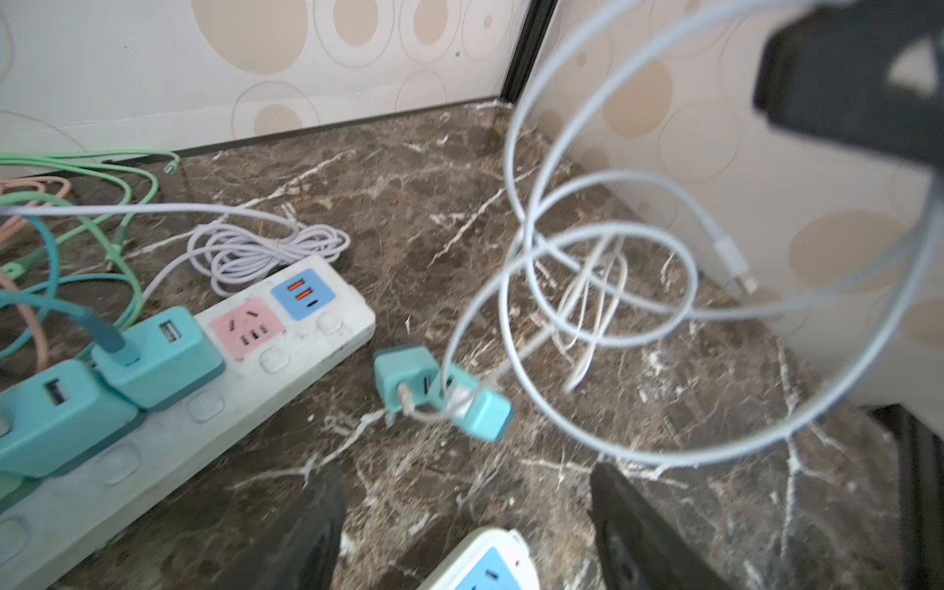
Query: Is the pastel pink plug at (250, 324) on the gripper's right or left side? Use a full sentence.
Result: Compared with the jaws, the pastel pink plug at (250, 324) is off to the left.
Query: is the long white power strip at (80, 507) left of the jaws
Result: Yes.
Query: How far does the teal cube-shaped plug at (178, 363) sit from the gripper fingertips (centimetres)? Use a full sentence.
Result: The distance from the fingertips to the teal cube-shaped plug at (178, 363) is 16.9 cm.
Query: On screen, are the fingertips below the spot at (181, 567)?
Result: No.
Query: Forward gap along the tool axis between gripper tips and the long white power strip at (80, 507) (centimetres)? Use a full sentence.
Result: The axial distance from the jaws to the long white power strip at (80, 507) is 3.6 cm.
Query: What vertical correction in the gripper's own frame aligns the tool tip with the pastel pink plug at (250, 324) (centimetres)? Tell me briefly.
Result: You'd move 3.2 cm down.
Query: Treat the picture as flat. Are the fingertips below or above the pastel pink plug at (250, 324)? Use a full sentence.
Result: The fingertips appear below the pastel pink plug at (250, 324) in the picture.
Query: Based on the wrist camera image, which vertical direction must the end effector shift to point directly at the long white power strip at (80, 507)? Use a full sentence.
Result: Aiming the end effector at the long white power strip at (80, 507) requires, in the camera image, a move down.
